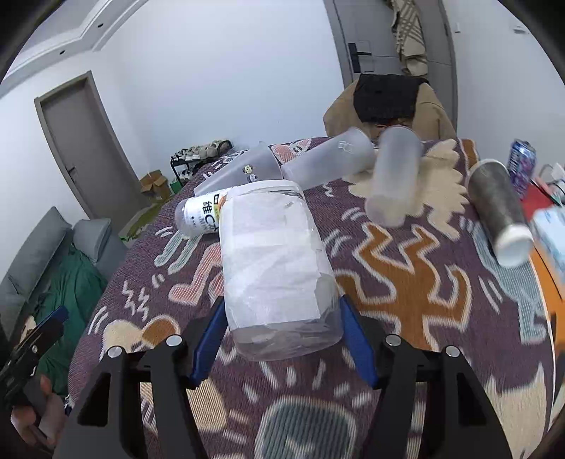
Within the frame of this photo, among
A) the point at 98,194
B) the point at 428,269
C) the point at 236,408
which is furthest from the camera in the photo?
the point at 98,194

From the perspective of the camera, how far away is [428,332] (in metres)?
0.15

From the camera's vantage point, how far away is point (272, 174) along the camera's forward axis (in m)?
0.36

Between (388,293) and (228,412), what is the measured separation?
0.19 m

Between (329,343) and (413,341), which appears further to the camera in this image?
(413,341)

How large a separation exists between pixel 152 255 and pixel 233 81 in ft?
5.40

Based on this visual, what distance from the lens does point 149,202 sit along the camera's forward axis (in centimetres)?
236.6

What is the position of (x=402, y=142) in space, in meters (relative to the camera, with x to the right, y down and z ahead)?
(0.193, -0.161, 0.285)

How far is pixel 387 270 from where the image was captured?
0.701ft

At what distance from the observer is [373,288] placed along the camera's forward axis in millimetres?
204

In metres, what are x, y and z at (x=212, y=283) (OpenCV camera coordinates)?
(-0.088, 0.052, 0.258)

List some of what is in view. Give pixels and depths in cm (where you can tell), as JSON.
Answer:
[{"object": "blue can", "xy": [523, 162]}, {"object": "white labelled cup", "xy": [200, 215], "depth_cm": 29.5}]

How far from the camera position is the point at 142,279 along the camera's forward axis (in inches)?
11.55

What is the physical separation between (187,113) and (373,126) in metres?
1.66

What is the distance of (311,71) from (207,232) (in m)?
1.50

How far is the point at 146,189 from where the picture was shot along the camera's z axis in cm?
220.1

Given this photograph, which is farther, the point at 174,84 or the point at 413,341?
the point at 174,84

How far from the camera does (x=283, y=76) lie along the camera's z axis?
1.25m
